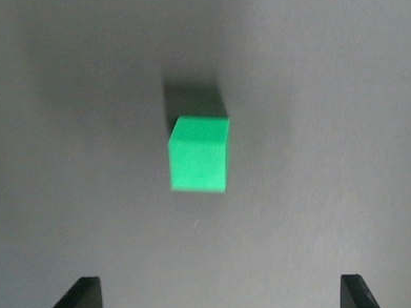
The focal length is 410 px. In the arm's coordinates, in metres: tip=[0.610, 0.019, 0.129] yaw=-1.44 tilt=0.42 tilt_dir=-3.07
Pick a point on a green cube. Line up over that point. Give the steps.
Green cube: at (197, 154)
Spot straight below the gripper: (236, 145)
Offset right in the picture ≈ -0.022 m
Offset up in the picture ≈ 0.011 m, after correcting for the viewing angle (in raw pixels, the point is below the landing spot)
Picture right, in the arm's axes = (cos(yaw), sin(yaw)) = (cos(-1.44), sin(-1.44)) = (0.130, -0.991)
Picture up, in the arm's axes = (-sin(yaw), cos(yaw)) = (0.991, 0.130)
Move = offset right · picture right + offset up · picture up = -0.022 · (0.130, -0.991) + 0.011 · (0.991, 0.130) = (0.008, 0.023) m
New position = tip + move = (0.610, 0.019) + (0.008, 0.023) = (0.618, 0.042) m
Length of the move = √(0.008² + 0.023²) = 0.024 m
Lined up already (within 0.02 m)? 0.024 ≥ 0.02, so no
